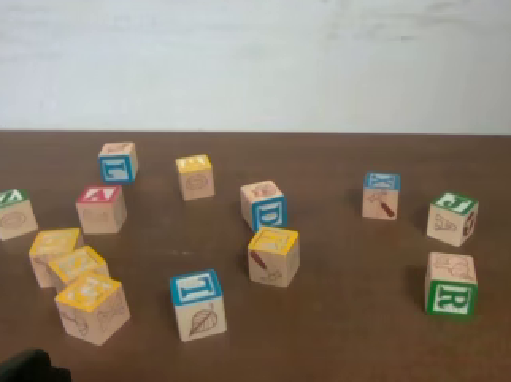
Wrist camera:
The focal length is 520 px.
(1) the block at [92, 305], width
Solution: 4.1 cm.
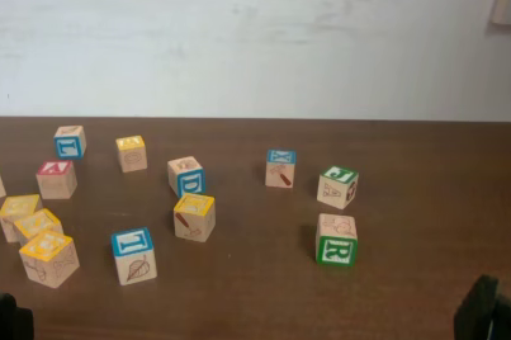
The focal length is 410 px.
(2) the cube at [193, 212], width
Solution: 3.7 cm.
